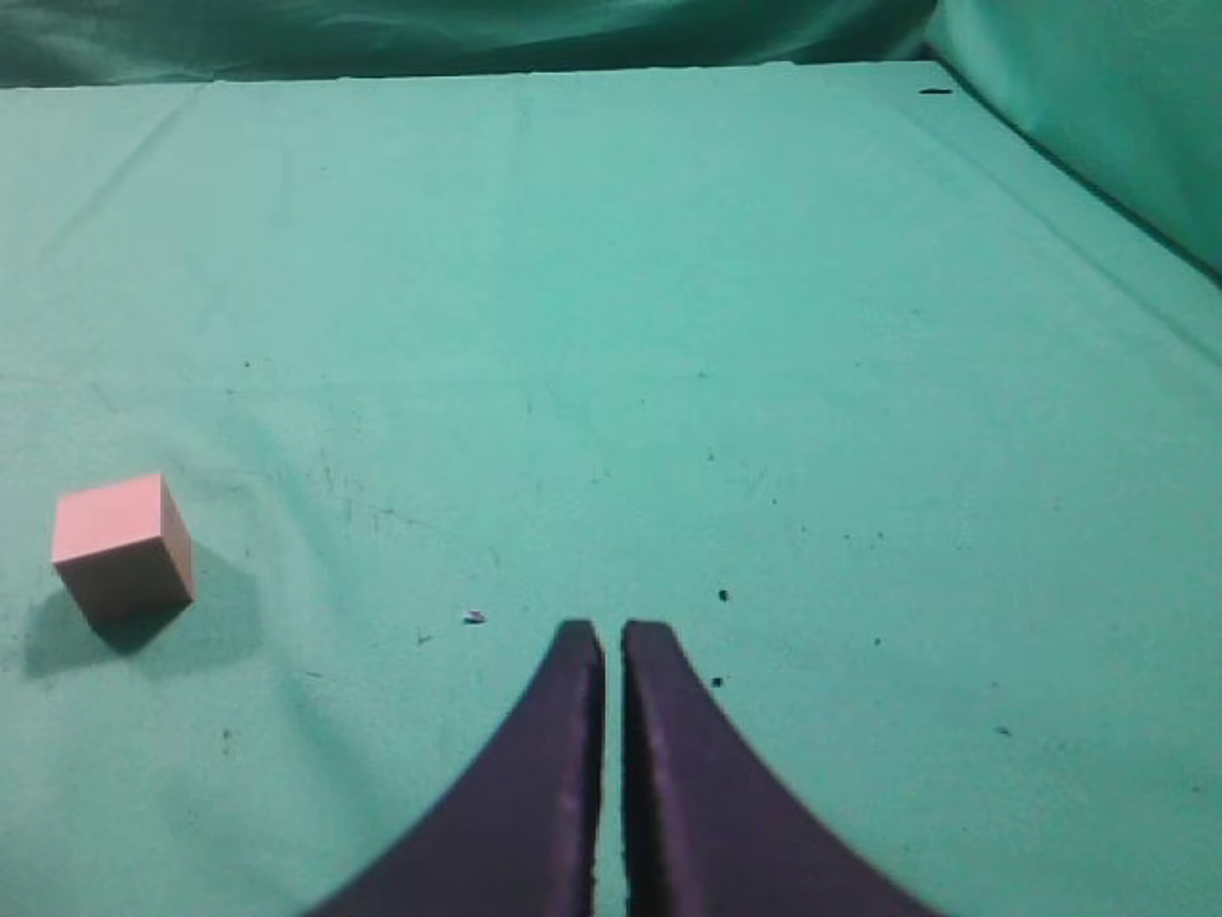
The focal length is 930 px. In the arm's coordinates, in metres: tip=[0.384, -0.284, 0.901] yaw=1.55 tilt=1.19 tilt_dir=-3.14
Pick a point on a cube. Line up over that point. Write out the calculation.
Cube: pixel (121, 549)
Where the gripper would land: (631, 915)
Offset right in the image ≈ -0.135 m
Offset up in the image ≈ 0.092 m
Image right, in the arm's axes = (cos(yaw), sin(yaw)) = (cos(1.55), sin(1.55)) = (0.021, 1.000)
Image up, in the arm's axes = (-sin(yaw), cos(yaw)) = (-1.000, 0.021)
Move = offset right · image right + offset up · image up = -0.135 · (0.021, 1.000) + 0.092 · (-1.000, 0.021) = (-0.095, -0.133) m
New position = tip + move = (0.384, -0.284) + (-0.095, -0.133) = (0.289, -0.417) m
Length of the move = √((-0.095)² + (-0.133)²) = 0.163 m
Already lined up (within 0.02 m)? 0.163 ≥ 0.02, so no
